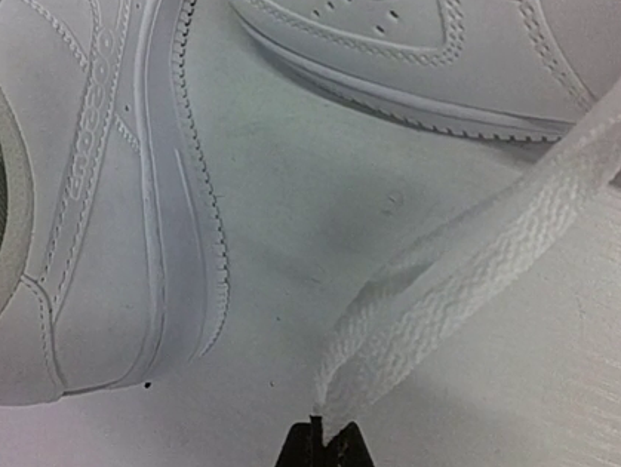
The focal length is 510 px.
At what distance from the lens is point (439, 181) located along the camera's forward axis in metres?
0.154

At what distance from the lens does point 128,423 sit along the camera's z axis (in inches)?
8.43

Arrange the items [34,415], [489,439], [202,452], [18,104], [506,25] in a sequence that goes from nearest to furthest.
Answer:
[506,25] < [18,104] < [489,439] < [202,452] < [34,415]

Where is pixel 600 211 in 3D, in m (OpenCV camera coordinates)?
(0.084, -0.005, 0.130)

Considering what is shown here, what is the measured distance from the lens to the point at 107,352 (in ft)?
0.468

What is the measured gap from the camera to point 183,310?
0.167m

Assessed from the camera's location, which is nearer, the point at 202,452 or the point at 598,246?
the point at 598,246

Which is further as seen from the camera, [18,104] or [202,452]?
[202,452]

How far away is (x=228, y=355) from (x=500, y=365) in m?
0.099

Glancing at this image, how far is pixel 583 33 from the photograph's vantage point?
0.074 meters

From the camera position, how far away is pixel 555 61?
3.28 inches

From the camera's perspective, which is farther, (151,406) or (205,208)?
(151,406)

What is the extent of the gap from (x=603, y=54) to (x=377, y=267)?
102 millimetres

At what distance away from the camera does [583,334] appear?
0.132 m

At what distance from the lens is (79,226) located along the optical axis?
0.130 meters

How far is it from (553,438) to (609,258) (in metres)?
0.057

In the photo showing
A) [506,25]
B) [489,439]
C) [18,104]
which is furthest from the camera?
[489,439]

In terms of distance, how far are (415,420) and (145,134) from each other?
0.131 meters

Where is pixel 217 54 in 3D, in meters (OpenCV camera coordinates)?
(-0.039, -0.073, 0.196)

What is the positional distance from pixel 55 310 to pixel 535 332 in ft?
0.444

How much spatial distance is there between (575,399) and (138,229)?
0.143 m

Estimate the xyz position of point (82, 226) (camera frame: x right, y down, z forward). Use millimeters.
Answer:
(-63, -1, 131)

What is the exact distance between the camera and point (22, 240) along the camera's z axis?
0.379 ft
